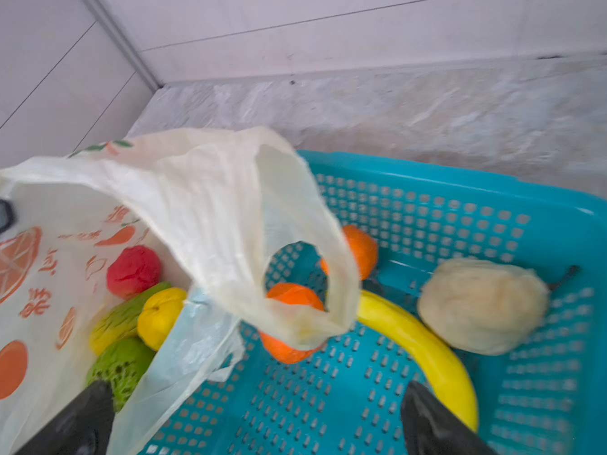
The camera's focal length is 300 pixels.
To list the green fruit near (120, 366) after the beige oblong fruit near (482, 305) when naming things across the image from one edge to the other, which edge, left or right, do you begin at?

right

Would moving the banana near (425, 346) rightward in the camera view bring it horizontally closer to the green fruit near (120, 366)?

no

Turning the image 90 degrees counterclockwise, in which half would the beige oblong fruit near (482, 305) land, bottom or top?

top

